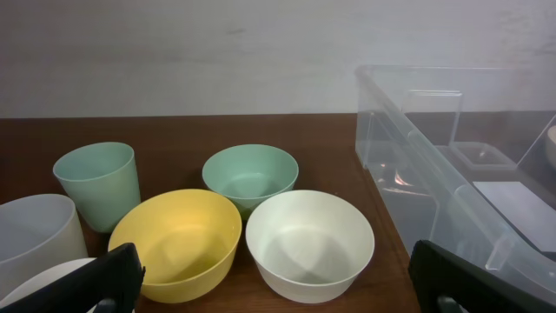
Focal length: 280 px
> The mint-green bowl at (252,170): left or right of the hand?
I'm going with left.
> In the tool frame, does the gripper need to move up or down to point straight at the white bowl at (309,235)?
For pointing at the white bowl at (309,235), the required vertical shift in the gripper's own frame is down.
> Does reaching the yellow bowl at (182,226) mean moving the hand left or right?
Left, that's it.
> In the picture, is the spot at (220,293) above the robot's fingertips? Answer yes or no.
No.
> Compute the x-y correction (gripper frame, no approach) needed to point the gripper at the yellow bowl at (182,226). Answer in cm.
It's 10.9 centimetres left and 14.1 centimetres down in the gripper's frame.
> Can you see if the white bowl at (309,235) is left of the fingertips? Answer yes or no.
No
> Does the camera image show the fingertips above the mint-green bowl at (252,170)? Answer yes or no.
No.
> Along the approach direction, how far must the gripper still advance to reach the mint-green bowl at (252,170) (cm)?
29.4 centimetres forward.
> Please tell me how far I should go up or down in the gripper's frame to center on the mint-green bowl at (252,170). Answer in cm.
Shift 12.9 centimetres down.
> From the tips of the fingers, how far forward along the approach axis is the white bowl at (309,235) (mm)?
Around 177 millimetres to go.
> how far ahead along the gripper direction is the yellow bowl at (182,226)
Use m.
The yellow bowl at (182,226): 0.183 metres.
